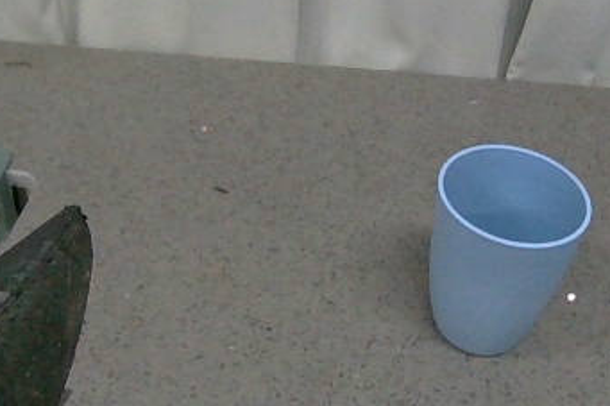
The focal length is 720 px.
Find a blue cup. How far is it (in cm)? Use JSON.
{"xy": [516, 211], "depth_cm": 41.6}
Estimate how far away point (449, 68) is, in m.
0.663
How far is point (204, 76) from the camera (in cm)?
63.8
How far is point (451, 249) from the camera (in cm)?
36.9
